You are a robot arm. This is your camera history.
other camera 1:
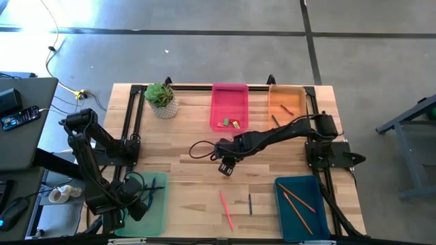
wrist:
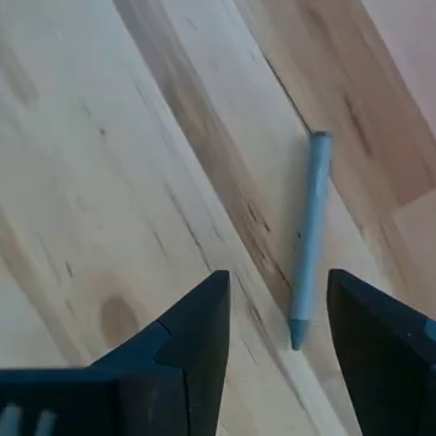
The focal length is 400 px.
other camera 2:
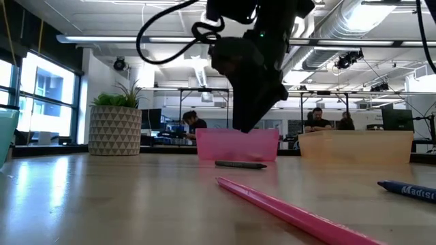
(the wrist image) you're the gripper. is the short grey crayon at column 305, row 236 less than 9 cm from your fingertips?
Yep.
